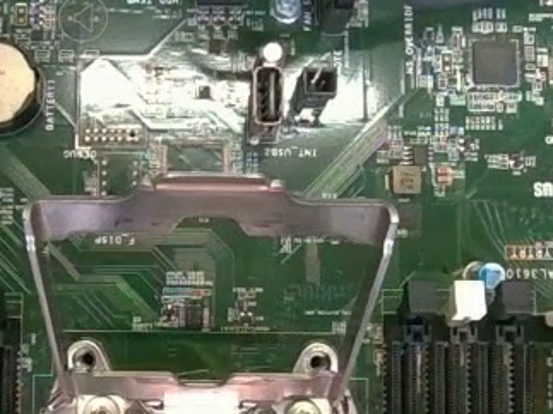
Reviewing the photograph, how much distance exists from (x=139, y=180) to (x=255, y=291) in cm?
3.9

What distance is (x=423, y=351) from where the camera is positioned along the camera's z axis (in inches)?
6.39

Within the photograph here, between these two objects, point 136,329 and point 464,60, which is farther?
point 464,60

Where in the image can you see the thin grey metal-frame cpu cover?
(315,214)

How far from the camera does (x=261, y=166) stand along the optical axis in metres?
0.169

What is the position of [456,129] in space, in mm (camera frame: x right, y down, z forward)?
(43, -19, 177)

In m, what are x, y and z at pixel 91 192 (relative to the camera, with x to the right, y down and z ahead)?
(-0.045, -0.004, 0.162)

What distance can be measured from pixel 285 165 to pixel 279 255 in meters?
0.022

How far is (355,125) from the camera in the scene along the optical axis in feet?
0.571

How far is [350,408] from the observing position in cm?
16.0

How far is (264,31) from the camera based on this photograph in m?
0.175

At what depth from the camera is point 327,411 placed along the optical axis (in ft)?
0.516

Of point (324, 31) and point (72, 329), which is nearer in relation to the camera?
point (72, 329)

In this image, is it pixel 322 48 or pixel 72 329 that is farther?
pixel 322 48

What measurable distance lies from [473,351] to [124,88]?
104 millimetres

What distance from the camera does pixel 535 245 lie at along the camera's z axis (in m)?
0.175

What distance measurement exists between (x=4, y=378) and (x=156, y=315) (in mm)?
39

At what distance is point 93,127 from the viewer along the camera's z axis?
0.165 metres
